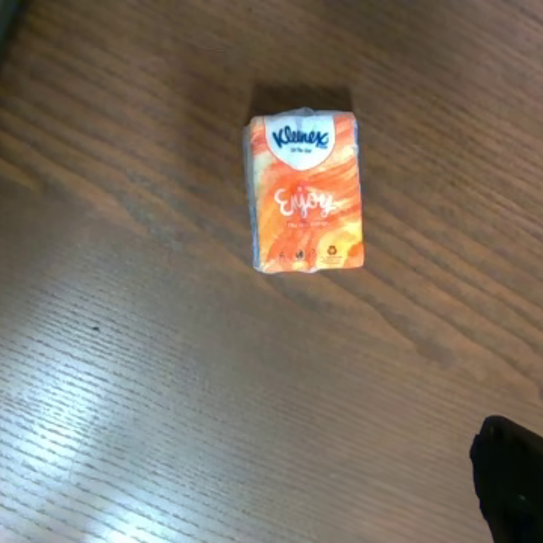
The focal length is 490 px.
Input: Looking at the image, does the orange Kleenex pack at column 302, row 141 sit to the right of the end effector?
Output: yes
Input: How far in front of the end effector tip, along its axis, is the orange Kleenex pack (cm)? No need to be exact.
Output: approx. 16 cm
